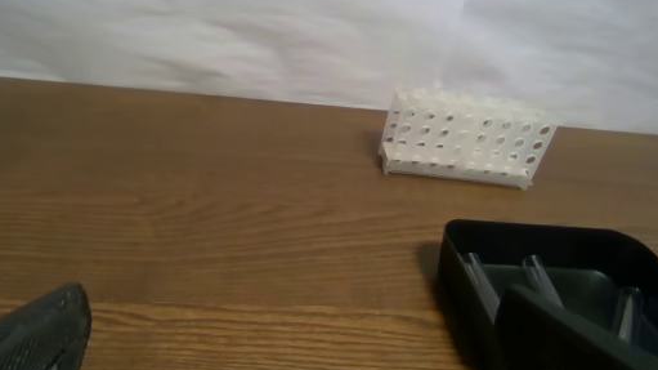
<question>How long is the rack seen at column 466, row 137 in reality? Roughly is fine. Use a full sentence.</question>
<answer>The object referred to as the rack seen at column 466, row 137 is roughly 0.19 metres long.</answer>
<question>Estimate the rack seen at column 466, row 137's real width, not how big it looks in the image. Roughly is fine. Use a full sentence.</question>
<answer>The rack seen at column 466, row 137 is roughly 0.10 metres across.</answer>
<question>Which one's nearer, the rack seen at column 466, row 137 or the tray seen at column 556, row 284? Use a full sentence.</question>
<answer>In this photo, of the rack seen at column 466, row 137 and the tray seen at column 556, row 284, the one closer to the camera is the tray.</answer>
